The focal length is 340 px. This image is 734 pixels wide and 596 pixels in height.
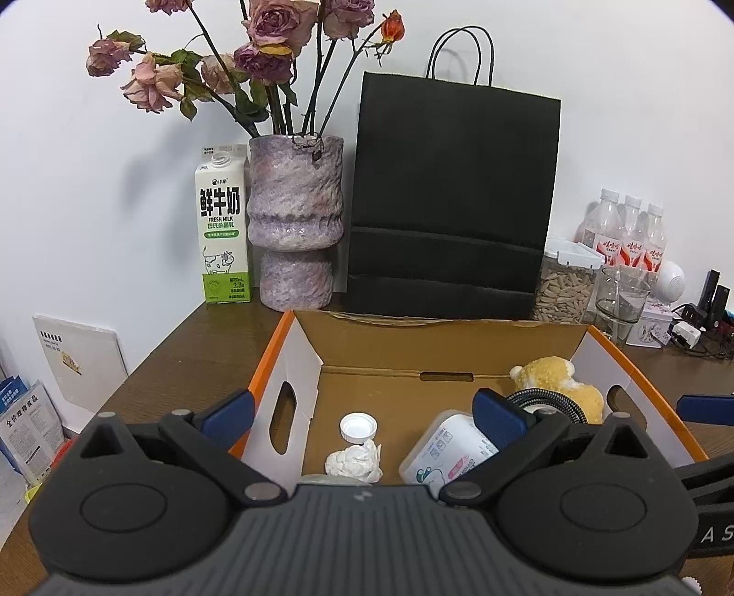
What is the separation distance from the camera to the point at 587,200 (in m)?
0.478

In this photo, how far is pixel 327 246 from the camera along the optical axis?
44.1 cm

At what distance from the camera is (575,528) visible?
1.64 inches

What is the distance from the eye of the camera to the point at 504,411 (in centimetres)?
11.3

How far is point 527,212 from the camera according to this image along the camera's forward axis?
0.388 m

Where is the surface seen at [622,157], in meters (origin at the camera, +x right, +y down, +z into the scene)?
(0.453, -0.263, 0.432)

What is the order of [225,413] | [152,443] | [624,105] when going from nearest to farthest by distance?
1. [152,443]
2. [225,413]
3. [624,105]

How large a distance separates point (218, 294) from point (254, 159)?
210 millimetres

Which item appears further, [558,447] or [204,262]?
[204,262]

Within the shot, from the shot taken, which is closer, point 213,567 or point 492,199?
point 213,567

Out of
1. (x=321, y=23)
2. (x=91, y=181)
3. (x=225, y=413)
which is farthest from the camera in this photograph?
(x=91, y=181)

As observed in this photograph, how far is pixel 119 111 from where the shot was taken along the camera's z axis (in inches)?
18.18

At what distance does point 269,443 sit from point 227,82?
0.436 meters

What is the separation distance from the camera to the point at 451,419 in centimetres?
20.6

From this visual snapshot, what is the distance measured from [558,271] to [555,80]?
31.6 cm

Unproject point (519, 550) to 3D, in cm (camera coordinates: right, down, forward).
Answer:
(2.5, 4.0, 4.1)

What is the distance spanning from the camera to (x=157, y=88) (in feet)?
0.858

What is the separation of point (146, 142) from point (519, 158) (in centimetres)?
62.5

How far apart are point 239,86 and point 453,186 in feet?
0.981

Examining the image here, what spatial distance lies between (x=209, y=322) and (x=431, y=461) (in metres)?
0.362

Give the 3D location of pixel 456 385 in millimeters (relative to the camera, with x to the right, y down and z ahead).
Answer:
(96, 82, 343)

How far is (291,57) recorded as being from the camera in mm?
276

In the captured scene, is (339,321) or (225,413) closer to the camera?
(225,413)
